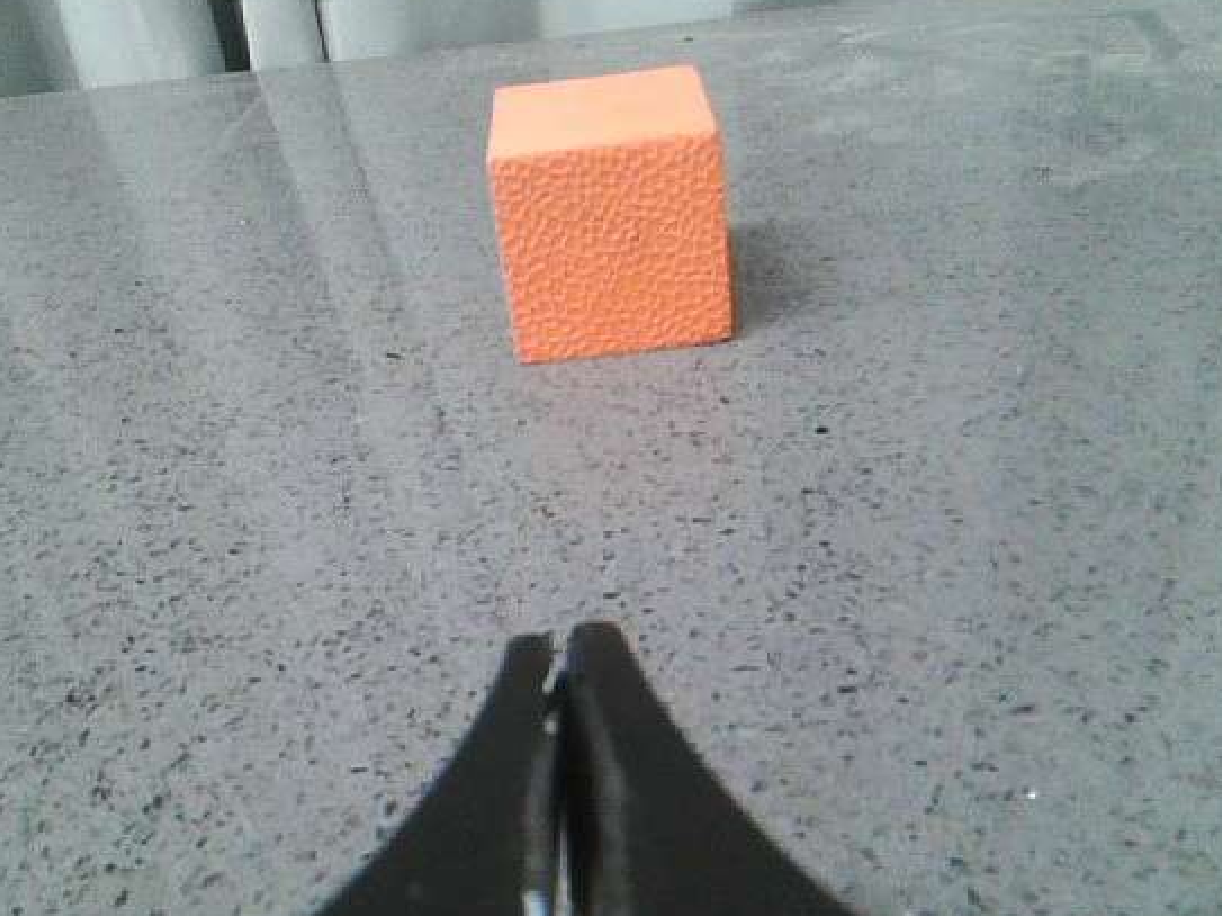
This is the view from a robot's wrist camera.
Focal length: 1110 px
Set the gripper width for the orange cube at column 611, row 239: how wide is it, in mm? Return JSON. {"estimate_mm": 59}
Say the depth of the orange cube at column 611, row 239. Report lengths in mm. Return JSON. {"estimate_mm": 287}
